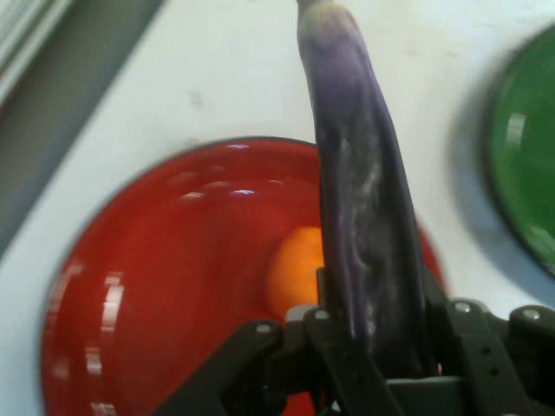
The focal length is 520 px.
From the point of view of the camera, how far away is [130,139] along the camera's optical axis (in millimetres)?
378

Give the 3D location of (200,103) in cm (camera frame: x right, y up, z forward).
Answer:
(-5.7, 7.7, 38.6)

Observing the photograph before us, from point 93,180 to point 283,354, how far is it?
279mm

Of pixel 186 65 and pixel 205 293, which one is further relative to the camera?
pixel 186 65

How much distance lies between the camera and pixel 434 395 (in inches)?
4.26

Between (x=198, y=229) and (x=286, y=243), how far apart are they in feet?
0.247

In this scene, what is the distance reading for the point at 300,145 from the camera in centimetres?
35.6

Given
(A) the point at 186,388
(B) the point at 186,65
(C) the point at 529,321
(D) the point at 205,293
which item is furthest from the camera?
(B) the point at 186,65

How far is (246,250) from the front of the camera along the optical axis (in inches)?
13.91

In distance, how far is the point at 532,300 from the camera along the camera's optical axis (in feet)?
1.127

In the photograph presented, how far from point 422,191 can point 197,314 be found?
17.5cm

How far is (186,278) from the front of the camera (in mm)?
348

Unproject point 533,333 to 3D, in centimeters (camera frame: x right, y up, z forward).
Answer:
(6.5, -3.2, 13.4)

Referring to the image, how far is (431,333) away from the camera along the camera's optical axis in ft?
0.477

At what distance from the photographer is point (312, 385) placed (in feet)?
0.442

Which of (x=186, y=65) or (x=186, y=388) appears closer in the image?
(x=186, y=388)

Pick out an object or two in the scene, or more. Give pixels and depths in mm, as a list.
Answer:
- red plate [164,278]: 348 mm
- eggplant [360,199]: 159 mm

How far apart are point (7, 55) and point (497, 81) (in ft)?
1.191
